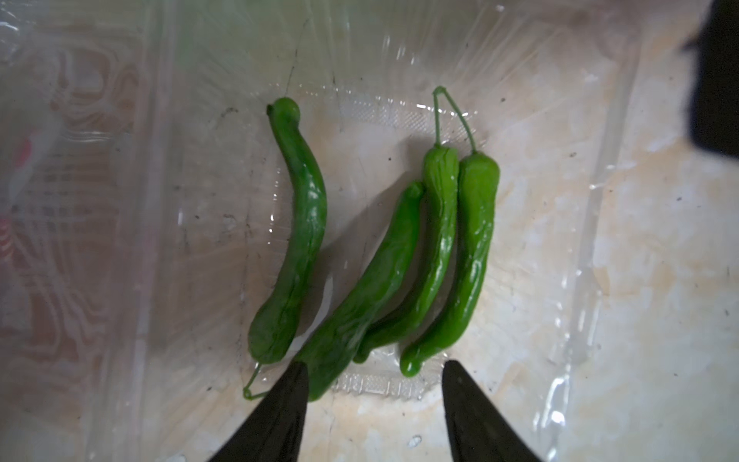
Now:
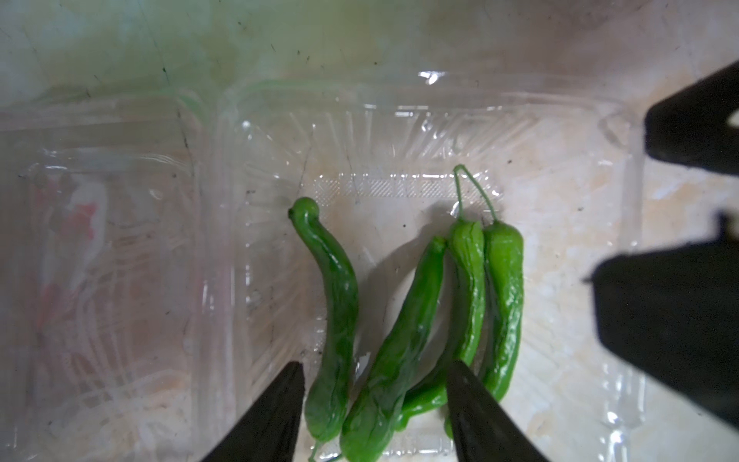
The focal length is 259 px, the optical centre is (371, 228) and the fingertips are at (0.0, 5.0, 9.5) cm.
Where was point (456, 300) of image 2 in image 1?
[427, 233]
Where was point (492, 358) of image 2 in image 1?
[454, 293]
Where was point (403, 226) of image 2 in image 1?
[389, 160]
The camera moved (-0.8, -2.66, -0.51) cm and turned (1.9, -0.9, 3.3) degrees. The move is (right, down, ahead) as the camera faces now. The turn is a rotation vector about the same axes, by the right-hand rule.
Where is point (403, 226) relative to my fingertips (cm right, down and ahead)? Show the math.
Same point in image 1: (389, 160)
Lens distortion: small
Corrected for the turn = (389, 160) rotated by (-1.9, 0.9, -3.3) degrees = (389, 168)
Parallax in y = 168 − 226 = -58 px
Pixels from centre = 168 − 228 = -60 px
Depth = (focal length × move down − pixels from centre × move ahead) / parallax = (259 × (-2.66) − (-60) × (-0.51)) / (-58) = (-688.94 − 30.6) / (-58) = -719.54 / (-58) = 12.4 cm
Right of the camera = (x − centre x) × depth / focal length = (403 − 371) × 12.4 / 259 = 1.5 cm
Down from the camera = (y − centre y) × depth / focal length = (226 − 228) × 12.4 / 259 = -0.1 cm
From the fingertips = (right, down, depth) − fingertips = (1.5, -0.1, 12.4) − (0.0, 5.0, 9.5) = (1.5, -5.1, 2.9) cm
Between the fingers? no
